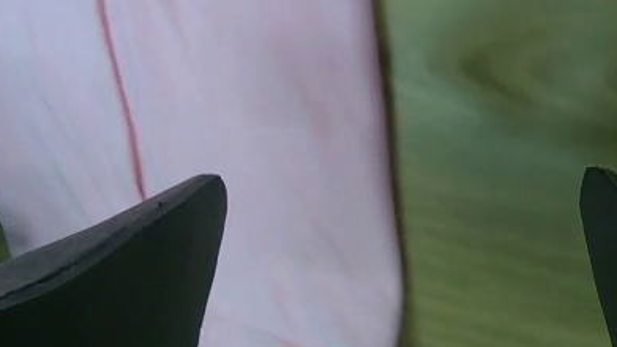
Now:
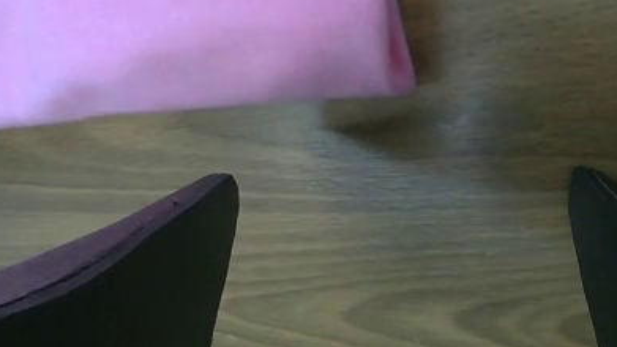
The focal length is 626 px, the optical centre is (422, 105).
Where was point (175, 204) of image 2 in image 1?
on the gripper
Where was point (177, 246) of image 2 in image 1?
on the gripper
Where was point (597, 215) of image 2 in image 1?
on the gripper
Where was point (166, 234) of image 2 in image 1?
on the gripper
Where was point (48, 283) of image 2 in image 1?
on the gripper
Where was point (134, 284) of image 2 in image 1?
on the gripper
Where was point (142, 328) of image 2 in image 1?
on the gripper
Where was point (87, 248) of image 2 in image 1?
on the gripper
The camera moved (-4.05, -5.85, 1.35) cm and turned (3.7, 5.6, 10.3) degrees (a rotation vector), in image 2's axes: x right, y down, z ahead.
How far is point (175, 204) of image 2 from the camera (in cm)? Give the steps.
Same point in image 1: it moves with the camera, so can't triangulate
Estimated depth ≈ 11.9 cm
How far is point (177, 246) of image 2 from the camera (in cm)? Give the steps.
Same point in image 1: it moves with the camera, so can't triangulate
Estimated depth ≈ 11.4 cm
